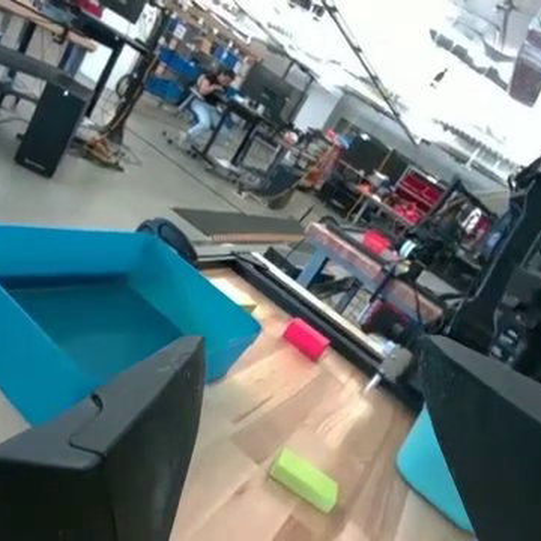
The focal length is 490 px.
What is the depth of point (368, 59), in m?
4.44
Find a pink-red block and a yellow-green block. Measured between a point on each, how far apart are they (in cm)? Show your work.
Pink-red block: pixel (302, 337), depth ≈ 70.5 cm
Yellow-green block: pixel (293, 472), depth ≈ 42.4 cm
Gap across the image ≈ 8.5 cm
Depth gap = 70.5 - 42.4 = 28.1 cm
Straight-line distance = sqrt(gap across the image^2 + depth gap^2) = sqrt(8.5^2 + 28.1^2) = 29.4 cm
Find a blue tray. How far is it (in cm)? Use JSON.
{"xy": [62, 301], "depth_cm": 47.6}
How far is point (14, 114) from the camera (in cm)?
382.6
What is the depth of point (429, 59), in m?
4.24
